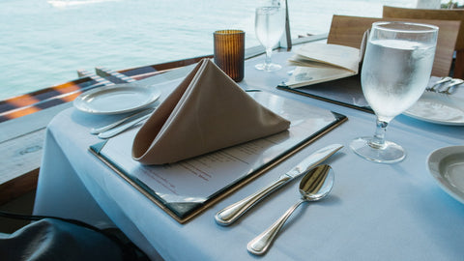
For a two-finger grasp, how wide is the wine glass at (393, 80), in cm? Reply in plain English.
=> Roughly 7.9 cm.
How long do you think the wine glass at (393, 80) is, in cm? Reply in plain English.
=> Looks like 17.2 cm.
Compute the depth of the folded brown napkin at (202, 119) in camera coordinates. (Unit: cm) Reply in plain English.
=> I'd say 41.3 cm.
